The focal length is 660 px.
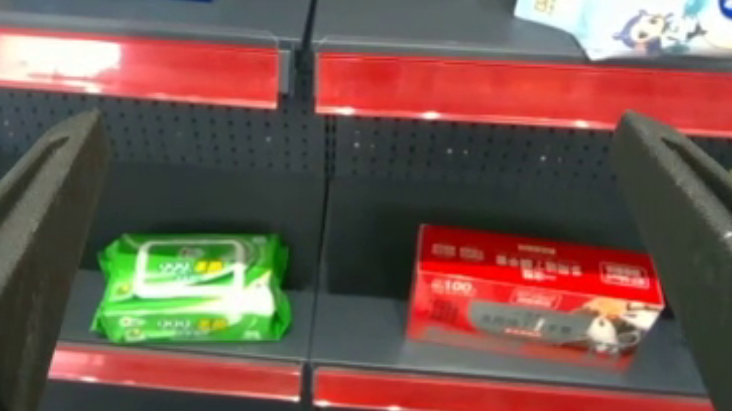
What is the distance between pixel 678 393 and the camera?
2.353 ft

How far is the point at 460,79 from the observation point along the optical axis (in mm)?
420

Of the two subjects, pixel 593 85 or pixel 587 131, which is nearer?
pixel 593 85

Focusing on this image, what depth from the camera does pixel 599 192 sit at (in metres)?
0.885

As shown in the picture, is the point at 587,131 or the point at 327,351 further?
the point at 587,131

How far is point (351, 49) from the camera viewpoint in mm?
413

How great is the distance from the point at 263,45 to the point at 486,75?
0.469ft

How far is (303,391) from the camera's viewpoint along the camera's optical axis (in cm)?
70.6

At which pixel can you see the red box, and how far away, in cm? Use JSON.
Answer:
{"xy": [537, 297], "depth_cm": 66.0}

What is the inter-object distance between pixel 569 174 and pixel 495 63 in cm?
49.5

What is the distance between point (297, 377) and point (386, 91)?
0.378 meters

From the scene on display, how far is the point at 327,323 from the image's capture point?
72.7 centimetres

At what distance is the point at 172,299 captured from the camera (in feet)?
2.144

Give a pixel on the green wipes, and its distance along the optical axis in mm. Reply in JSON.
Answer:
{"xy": [190, 289], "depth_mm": 660}

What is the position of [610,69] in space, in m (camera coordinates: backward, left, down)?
(-0.421, -0.152, -0.086)

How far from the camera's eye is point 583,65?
1.387ft

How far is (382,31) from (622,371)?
1.598 ft

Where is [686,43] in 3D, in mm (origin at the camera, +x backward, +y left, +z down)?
(-413, -195, -100)

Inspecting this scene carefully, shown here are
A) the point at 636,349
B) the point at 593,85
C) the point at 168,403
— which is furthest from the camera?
the point at 168,403
